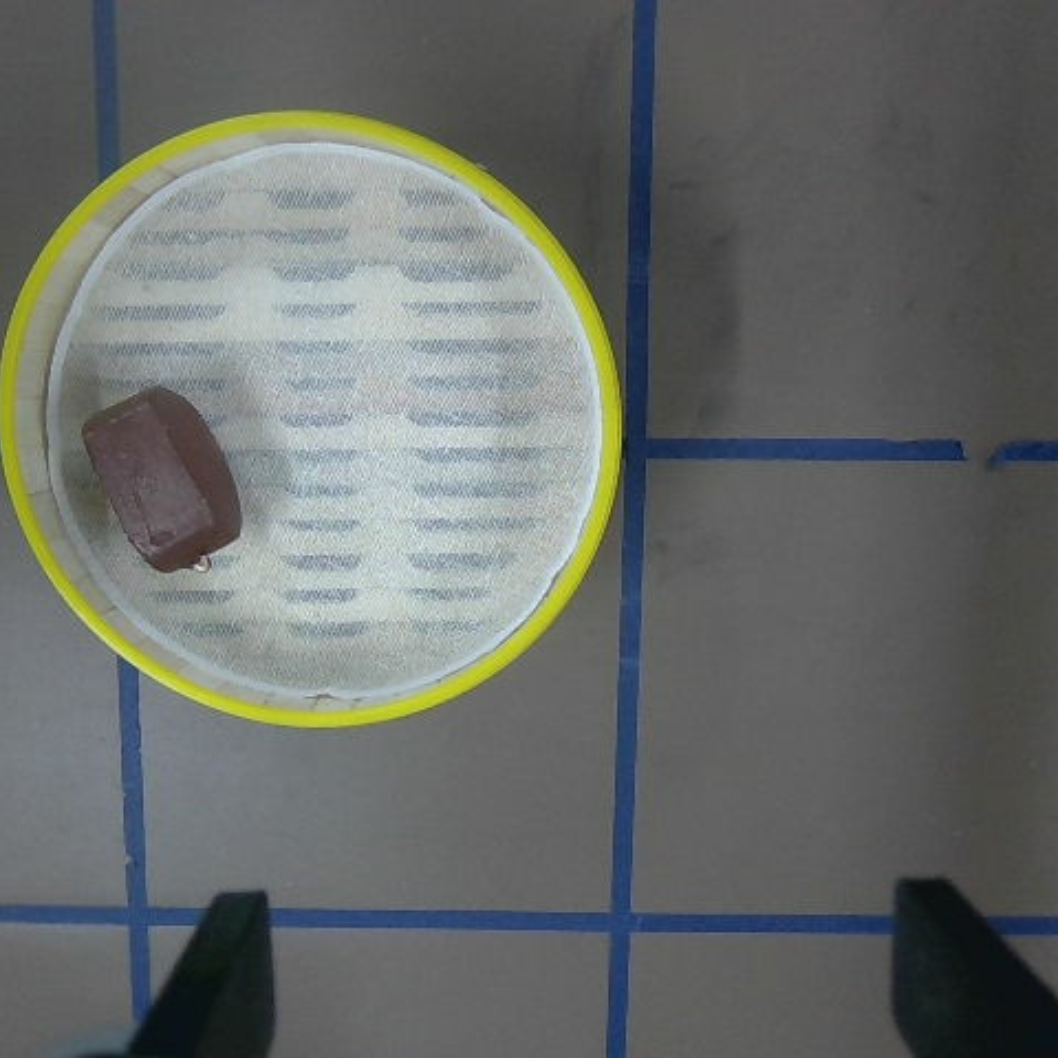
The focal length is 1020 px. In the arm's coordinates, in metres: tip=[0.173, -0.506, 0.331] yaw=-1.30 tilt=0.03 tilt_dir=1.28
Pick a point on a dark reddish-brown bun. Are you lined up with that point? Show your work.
Dark reddish-brown bun: pixel (162, 474)
Going straight down, the gripper lands at: (541, 595)
Offset right in the picture ≈ -0.134 m
Offset up in the picture ≈ 0.064 m
Picture right, in the arm's axes = (cos(yaw), sin(yaw)) = (cos(-1.30), sin(-1.30)) = (0.267, -0.964)
Picture up, in the arm's axes = (-sin(yaw), cos(yaw)) = (0.964, 0.267)
Move = offset right × picture right + offset up × picture up = -0.134 × (0.267, -0.964) + 0.064 × (0.964, 0.267) = (0.026, 0.146) m
New position = tip + move = (0.173, -0.506) + (0.026, 0.146) = (0.199, -0.360) m
Length of the move = √(0.026² + 0.146²) = 0.148 m
Lined up (within 0.02 m)? 0.148 ≥ 0.02, so no
